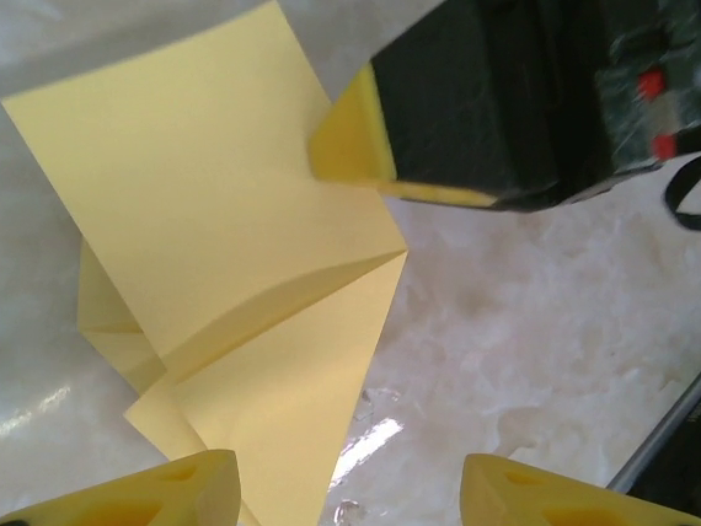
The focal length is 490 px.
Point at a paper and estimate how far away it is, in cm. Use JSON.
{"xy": [234, 246], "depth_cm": 15.5}
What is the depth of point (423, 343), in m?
0.26
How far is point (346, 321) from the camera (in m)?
0.16
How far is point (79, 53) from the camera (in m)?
0.20
